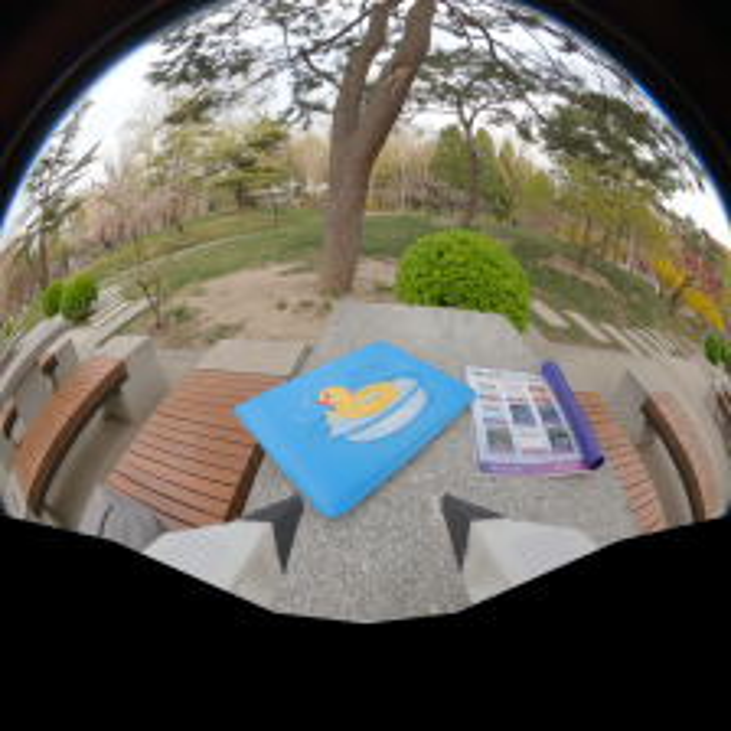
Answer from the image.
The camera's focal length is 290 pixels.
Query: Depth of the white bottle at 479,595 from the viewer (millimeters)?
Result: White bottle not found.
Query: Can you see the purple-edged booklet? True or false?
Result: True.
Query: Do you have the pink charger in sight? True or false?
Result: False.
Query: Work out whether the spot at pixel 513,292 or the spot at pixel 252,523 is the more distant one.
Result: spot at pixel 513,292
Query: Any round green bush in view? True or false?
Result: True.
Query: What depth does the camera see the blue folder at 357,419 at (millimeters)?
Result: 405
Query: Point to a tree trunk, then give the depth in millimeters.
Result: 347,181, 2102 millimeters
